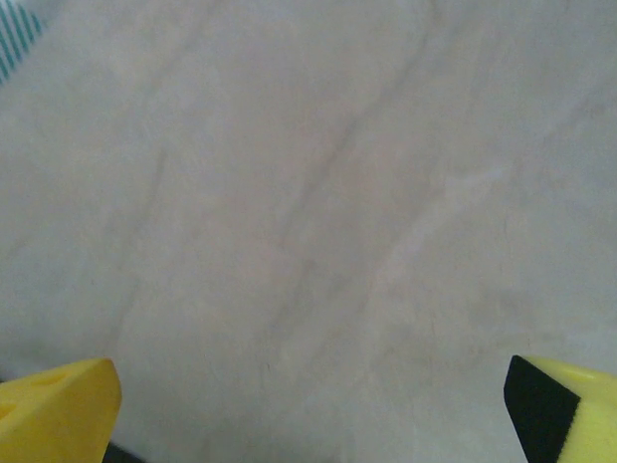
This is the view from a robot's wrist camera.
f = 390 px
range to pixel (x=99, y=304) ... 0.291 m.
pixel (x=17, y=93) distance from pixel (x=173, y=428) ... 0.378 m.
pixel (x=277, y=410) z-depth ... 0.218 m.
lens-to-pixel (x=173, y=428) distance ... 0.244 m.
